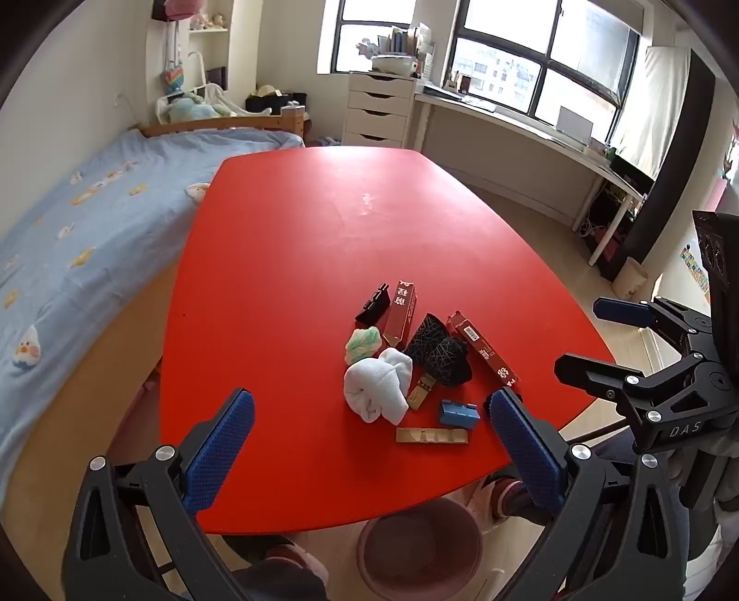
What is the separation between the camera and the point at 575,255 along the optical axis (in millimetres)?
1462

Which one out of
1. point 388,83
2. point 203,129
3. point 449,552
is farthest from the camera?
point 388,83

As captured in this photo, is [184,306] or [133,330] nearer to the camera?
[184,306]

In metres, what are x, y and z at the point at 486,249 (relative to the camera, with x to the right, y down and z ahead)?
(0.169, -0.094, 0.393)

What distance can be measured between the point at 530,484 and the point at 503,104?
228.3 centimetres

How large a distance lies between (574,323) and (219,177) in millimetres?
674

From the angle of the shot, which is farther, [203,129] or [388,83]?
[388,83]

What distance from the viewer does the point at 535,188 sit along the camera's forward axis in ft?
5.483

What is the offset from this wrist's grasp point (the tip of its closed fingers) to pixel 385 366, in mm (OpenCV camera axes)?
(9, 3, 68)

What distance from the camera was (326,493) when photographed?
16.7 centimetres

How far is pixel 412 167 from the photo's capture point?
588mm

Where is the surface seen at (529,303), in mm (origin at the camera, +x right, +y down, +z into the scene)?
(202, -12, 326)

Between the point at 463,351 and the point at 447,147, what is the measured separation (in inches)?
76.79

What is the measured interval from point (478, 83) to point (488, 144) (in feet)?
1.667

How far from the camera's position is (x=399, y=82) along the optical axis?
1.046 m

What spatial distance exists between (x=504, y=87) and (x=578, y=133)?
0.620 meters

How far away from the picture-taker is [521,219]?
162.1cm

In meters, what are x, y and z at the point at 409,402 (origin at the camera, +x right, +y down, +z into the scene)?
(0.030, 0.072, 0.220)

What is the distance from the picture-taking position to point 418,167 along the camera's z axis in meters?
0.597

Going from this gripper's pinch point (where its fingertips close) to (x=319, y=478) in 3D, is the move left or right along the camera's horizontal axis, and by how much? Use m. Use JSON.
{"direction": "left", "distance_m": 0.037}

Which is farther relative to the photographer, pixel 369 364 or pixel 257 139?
pixel 257 139

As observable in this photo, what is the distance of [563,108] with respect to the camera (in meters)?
1.193

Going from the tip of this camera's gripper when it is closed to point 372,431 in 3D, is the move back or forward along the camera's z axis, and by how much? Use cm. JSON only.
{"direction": "forward", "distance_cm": 7.3}

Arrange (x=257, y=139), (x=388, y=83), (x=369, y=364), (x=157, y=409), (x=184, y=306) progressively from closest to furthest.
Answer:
(x=369, y=364), (x=184, y=306), (x=157, y=409), (x=257, y=139), (x=388, y=83)

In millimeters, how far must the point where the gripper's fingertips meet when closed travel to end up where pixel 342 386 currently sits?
102

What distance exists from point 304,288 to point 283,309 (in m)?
0.034

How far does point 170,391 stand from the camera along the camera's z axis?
0.635 feet
